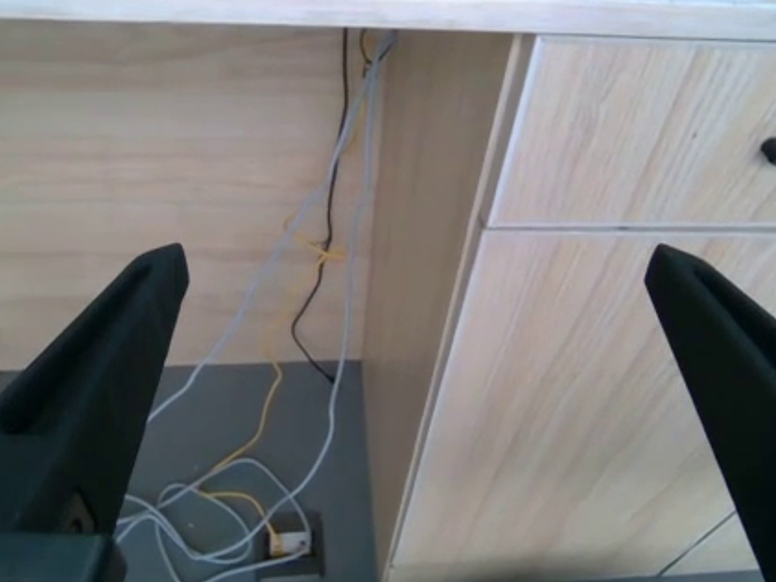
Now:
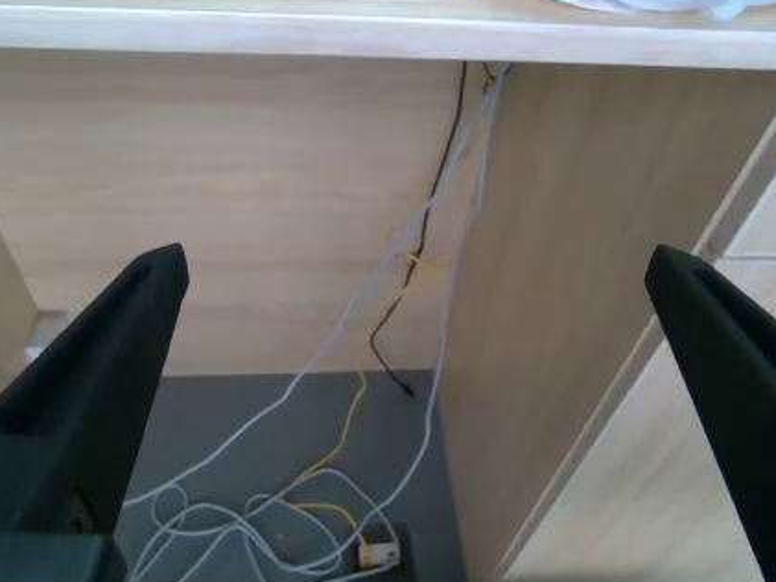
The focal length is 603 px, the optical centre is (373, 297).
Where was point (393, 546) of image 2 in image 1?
[304, 534]
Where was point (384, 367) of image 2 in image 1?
[307, 357]
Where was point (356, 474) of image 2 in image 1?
[272, 463]
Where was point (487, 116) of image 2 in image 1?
[369, 103]
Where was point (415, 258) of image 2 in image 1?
[320, 247]
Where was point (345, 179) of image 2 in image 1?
[239, 168]
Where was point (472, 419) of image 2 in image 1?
[376, 406]
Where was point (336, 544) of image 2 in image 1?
[246, 533]
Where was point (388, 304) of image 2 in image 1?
[303, 294]
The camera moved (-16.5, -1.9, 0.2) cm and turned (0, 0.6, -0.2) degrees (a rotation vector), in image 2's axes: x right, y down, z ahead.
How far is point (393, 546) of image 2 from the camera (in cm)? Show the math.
In image 1: (304, 534)
Lens distortion: small
Without the rotation = (304, 534) rotated by (0, -0.6, 0.2) degrees = (297, 534)
Disparity in x = 297 - 393 = -96 px
Pixels from centre = 297 - 373 = -76 px
Depth = (focal length * move right - pixels from centre * move ahead) / disparity = (603 * (-16.5) - (-76) * 0.2) / (-96) = (-9949.5 - (-15.2)) / (-96) = -9934.3 / (-96) = 103.5 cm
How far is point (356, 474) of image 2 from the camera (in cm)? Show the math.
In image 1: (272, 463)
Lens distortion: small
Without the rotation = (272, 463) rotated by (0, -0.6, 0.2) degrees = (265, 463)
Disparity in x = 265 - 356 = -91 px
Pixels from centre = 265 - 373 = -108 px
Depth = (focal length * move right - pixels from centre * move ahead) / disparity = (603 * (-16.5) - (-108) * 0.2) / (-91) = (-9949.5 - (-21.6)) / (-91) = -9927.9 / (-91) = 109.1 cm
